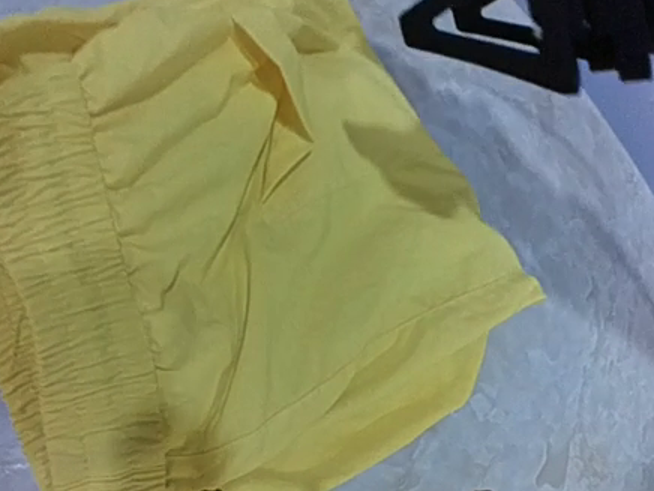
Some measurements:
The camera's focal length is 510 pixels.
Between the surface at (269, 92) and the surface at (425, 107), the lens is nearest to the surface at (269, 92).
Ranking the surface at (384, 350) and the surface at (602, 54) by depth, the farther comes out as the surface at (384, 350).
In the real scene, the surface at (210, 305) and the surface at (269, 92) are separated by 12 centimetres, point to point.
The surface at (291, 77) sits 24 centimetres from the camera.
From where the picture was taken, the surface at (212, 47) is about 23 centimetres away.
